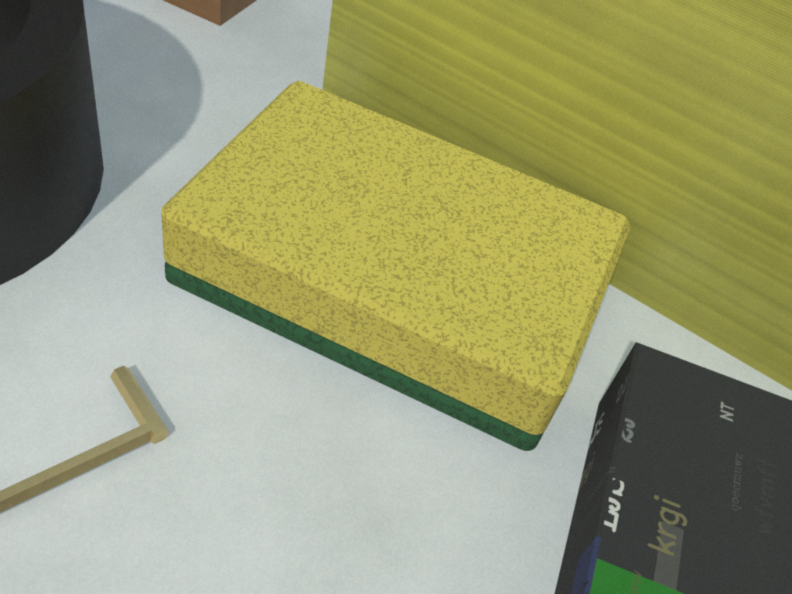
The Euclidean distance from the surface at (723, 382) to the sponge at (398, 258) measures 8 cm.
In camera coordinates, the surface at (157, 264) has a depth of 21 cm.
In the real scene, the surface at (431, 339) and the surface at (157, 264) are separated by 8 cm, point to point.
Looking through the camera, the sponge at (398, 258) is about 19 cm away.
From the lens, the surface at (47, 197) is about 20 cm away.
Along the camera's viewing axis, the surface at (723, 382) is 18 cm out.
